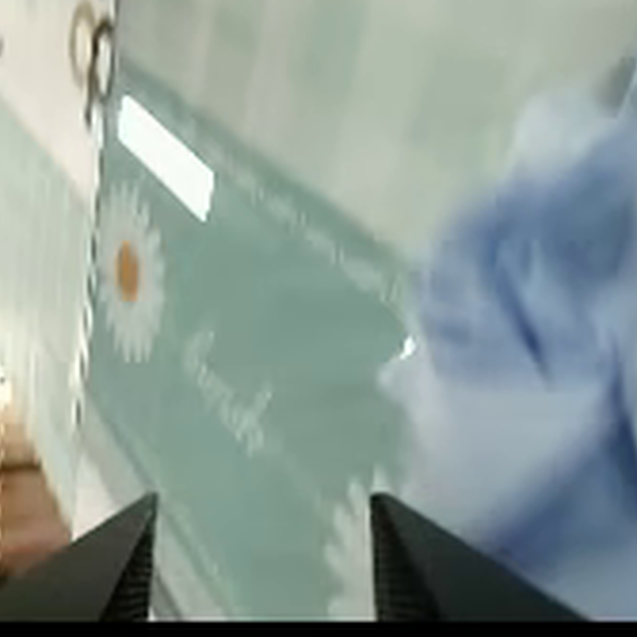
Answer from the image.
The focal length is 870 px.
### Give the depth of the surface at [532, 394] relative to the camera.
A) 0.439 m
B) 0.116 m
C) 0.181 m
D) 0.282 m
D

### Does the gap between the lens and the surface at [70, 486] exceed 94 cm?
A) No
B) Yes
A

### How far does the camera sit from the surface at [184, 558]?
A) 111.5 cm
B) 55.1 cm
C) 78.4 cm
B

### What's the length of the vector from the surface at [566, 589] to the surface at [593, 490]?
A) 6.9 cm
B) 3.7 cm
B

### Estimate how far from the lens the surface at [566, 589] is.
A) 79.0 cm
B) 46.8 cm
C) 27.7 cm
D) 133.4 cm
C

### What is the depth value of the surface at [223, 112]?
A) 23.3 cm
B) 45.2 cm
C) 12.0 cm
B

